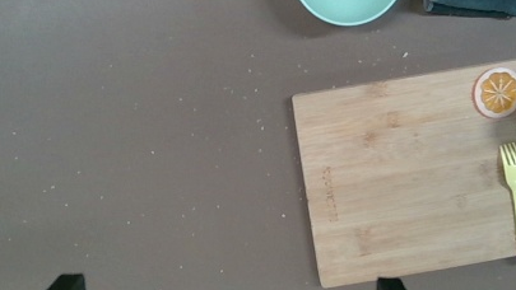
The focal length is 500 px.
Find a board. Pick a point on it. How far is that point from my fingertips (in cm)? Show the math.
Where the fingertips would meet: at (235, 289), depth ≈ 16.4 cm
Board: at (418, 172), depth ≈ 57.1 cm
Forward = object depth − fingertip depth = 57.1 − 16.4 = 40.7 cm
Right of the fingertips ≈ 18.5 cm
Down from the fingertips ≈ 1.2 cm
Total distance = √(forward² + right² + down²) = √(40.7² + 18.5² + 1.2²) = 44.7 cm
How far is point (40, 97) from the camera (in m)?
0.564
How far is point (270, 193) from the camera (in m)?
0.586
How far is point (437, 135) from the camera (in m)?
0.564
